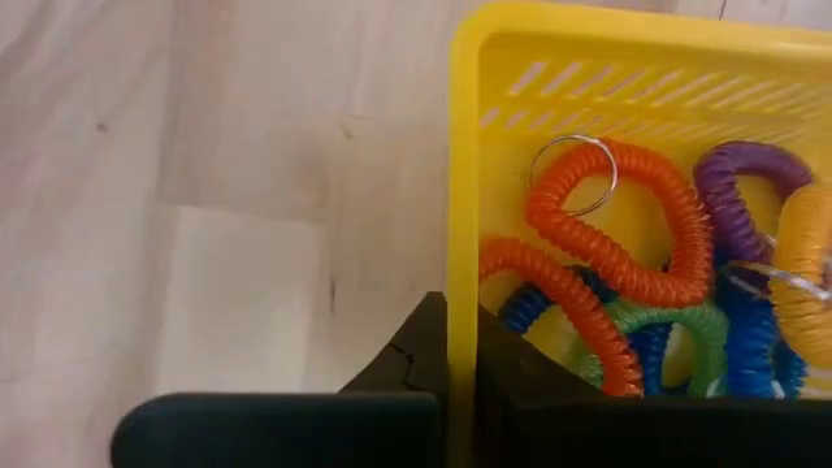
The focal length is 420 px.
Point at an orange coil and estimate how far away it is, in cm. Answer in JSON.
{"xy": [507, 254], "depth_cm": 11.6}
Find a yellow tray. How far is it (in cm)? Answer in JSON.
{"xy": [677, 85], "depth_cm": 9.4}
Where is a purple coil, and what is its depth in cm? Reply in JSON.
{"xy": [737, 157], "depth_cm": 12.1}
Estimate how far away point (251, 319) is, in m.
0.12
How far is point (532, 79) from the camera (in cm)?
9.0
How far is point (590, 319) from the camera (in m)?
0.11
